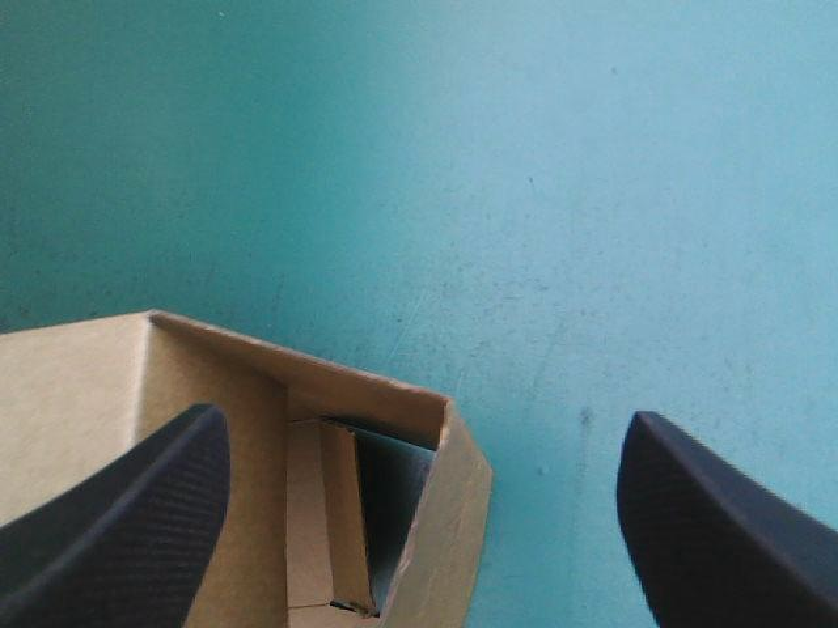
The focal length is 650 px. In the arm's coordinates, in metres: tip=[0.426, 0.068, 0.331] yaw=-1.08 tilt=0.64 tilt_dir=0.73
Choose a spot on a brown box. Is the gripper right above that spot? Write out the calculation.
Brown box: at (88, 386)
Going straight down, the gripper lands at: (495, 456)
Error right in the picture ≈ -0.120 m
Error up in the picture ≈ 0.019 m
Picture right, in the arm's axes = (cos(yaw), sin(yaw)) = (cos(-1.08), sin(-1.08)) = (0.471, -0.882)
Picture up, in the arm's axes = (-sin(yaw), cos(yaw)) = (0.882, 0.471)
Move = error right · picture right + error up · picture up = -0.120 · (0.471, -0.882) + 0.019 · (0.882, 0.471) = (-0.040, 0.115) m
Goal = tip + move = (0.426, 0.068) + (-0.040, 0.115) = (0.386, 0.183) m
Length of the move = √((-0.040)² + 0.115²) = 0.122 m
Lined up (within 0.02 m)? 0.122 ≥ 0.02, so no
